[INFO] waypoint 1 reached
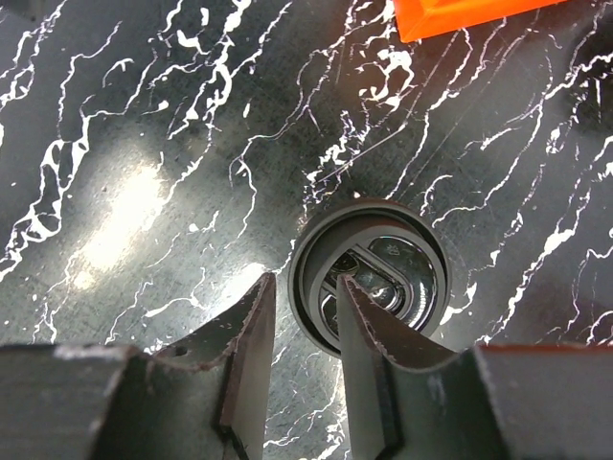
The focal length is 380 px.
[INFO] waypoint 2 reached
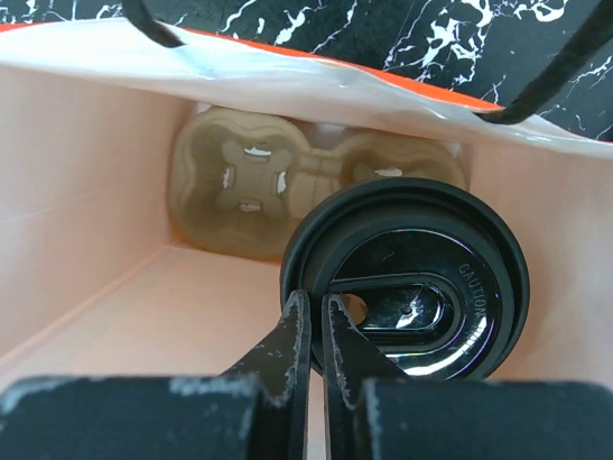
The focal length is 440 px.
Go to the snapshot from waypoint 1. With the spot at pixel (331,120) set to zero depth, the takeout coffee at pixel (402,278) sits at -94 mm.
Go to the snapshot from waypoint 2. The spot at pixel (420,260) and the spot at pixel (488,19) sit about 262 mm from each other.
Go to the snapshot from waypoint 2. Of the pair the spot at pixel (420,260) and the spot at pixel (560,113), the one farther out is the spot at pixel (560,113).
